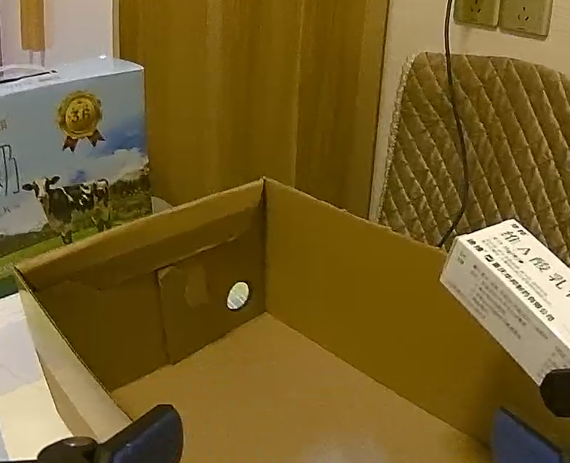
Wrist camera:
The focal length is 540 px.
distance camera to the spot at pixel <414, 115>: 85.8 cm
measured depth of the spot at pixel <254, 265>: 46.0 cm
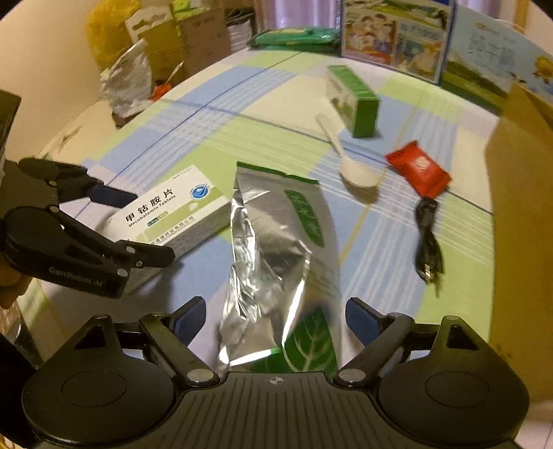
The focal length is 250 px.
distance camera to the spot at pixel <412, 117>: 31.8 cm
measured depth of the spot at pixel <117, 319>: 18.9 cm
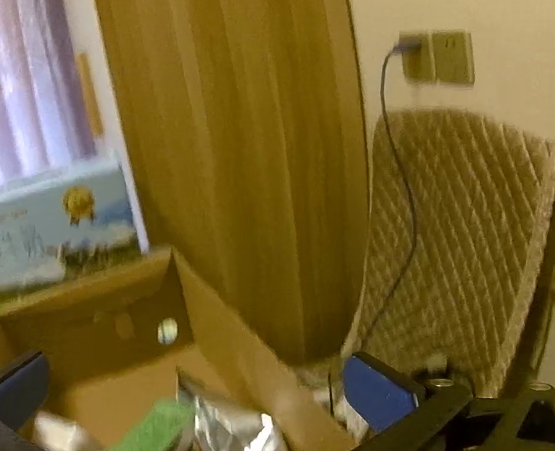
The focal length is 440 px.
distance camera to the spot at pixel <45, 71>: 130.0 cm
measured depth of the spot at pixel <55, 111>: 135.8 cm
